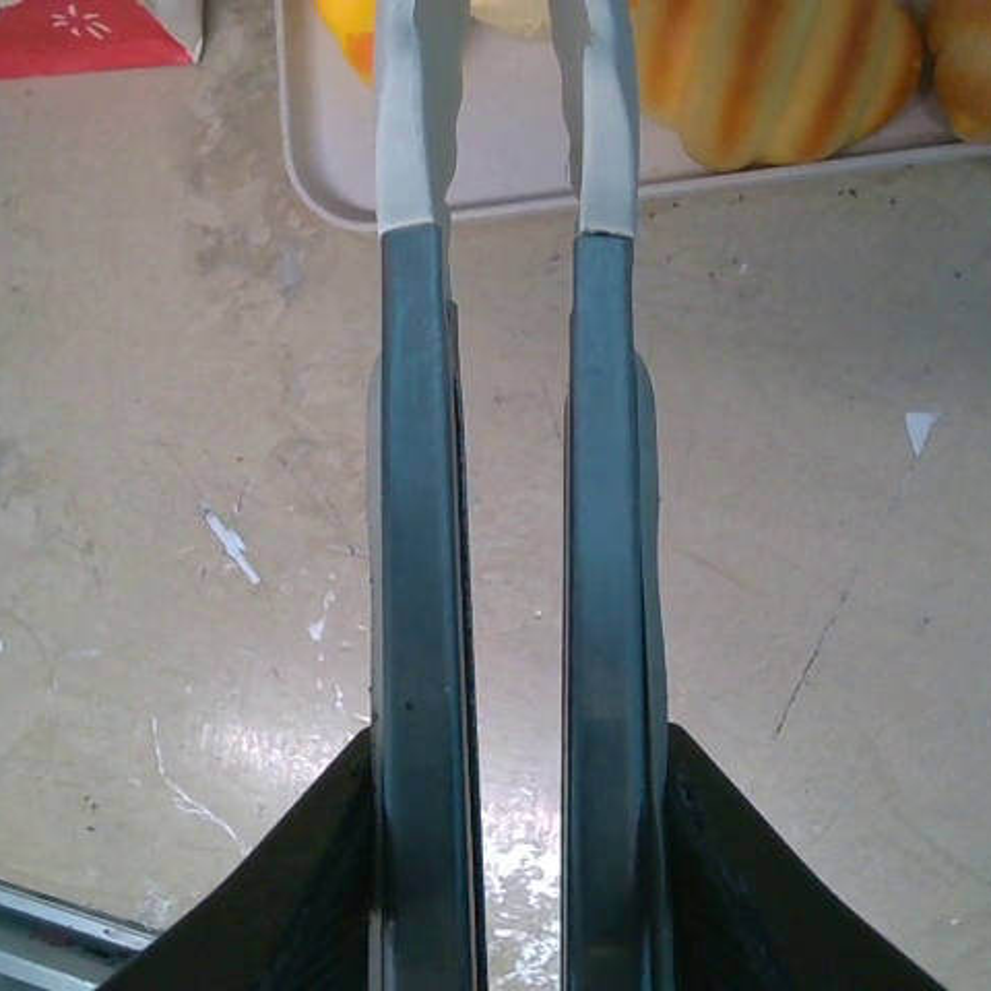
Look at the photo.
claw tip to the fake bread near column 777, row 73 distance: 0.209 metres
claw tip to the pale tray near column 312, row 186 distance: 0.247 metres
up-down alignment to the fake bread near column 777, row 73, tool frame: up by 0.072 metres
